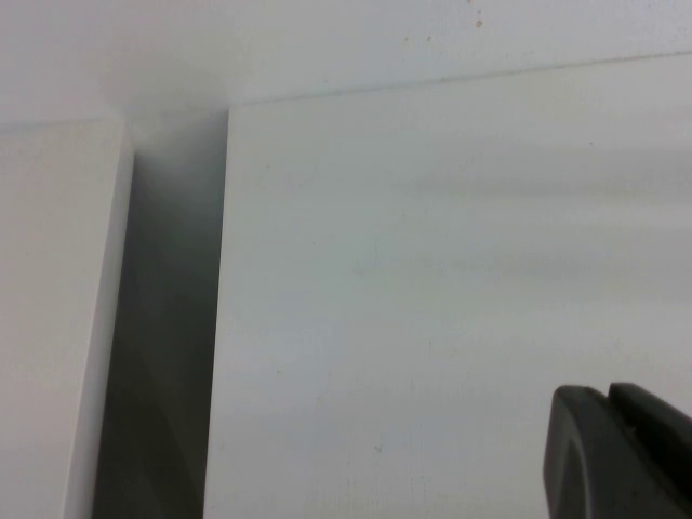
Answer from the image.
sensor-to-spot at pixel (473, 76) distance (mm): 473
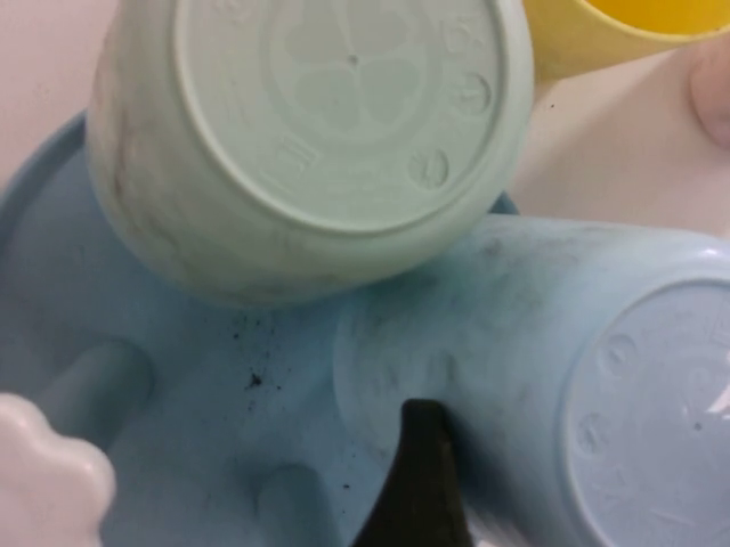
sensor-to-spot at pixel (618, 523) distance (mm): 99
